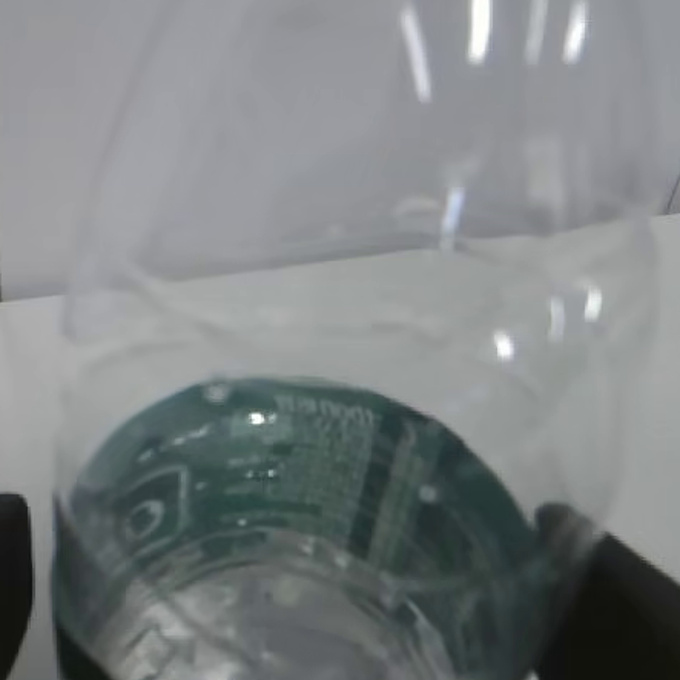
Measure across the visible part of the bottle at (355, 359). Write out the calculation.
True size ≈ 21.9 cm
Edges: (69, 359), (639, 359)
Size in the image = 639 - 69 = 570 px
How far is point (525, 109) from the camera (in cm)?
37.1
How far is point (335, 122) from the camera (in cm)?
32.2
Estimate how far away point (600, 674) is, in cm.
9.6
